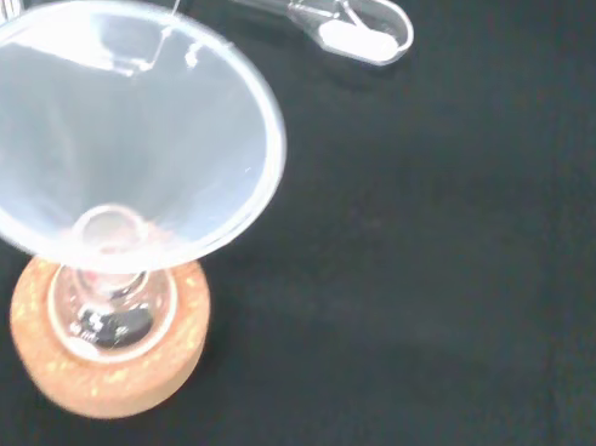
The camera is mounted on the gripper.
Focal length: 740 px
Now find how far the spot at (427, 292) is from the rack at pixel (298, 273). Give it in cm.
Not in the image
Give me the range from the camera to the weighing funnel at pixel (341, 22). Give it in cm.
43.2 cm
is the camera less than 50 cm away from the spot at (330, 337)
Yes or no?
Yes
